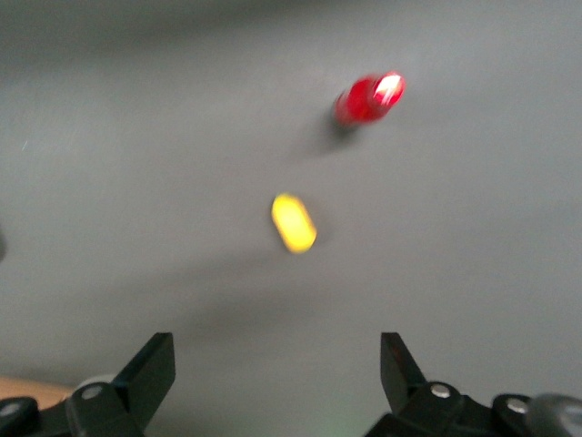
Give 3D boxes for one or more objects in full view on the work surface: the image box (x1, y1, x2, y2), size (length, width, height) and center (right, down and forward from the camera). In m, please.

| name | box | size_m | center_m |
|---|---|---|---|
| red bottle | [334, 71, 406, 127] | [0.049, 0.047, 0.166] | [0.081, -0.136, 0.417] |
| yellow capsule-shaped object | [272, 193, 317, 254] | [0.084, 0.048, 0.039] | [0.004, 0.005, 0.508] |

